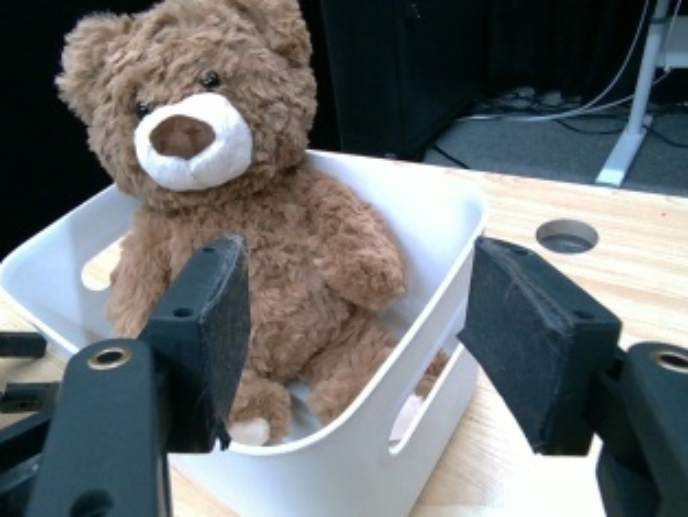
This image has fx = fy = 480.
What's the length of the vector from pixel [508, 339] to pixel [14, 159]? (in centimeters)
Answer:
About 117.7 cm apart.
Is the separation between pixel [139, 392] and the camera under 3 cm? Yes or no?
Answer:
No.
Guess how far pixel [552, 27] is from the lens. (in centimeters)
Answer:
Estimated at 184.2 cm.
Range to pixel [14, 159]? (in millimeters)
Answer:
About 979 mm from the camera.
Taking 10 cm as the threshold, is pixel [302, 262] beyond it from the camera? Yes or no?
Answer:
Yes.
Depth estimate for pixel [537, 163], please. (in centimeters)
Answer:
It's 165.1 cm away.
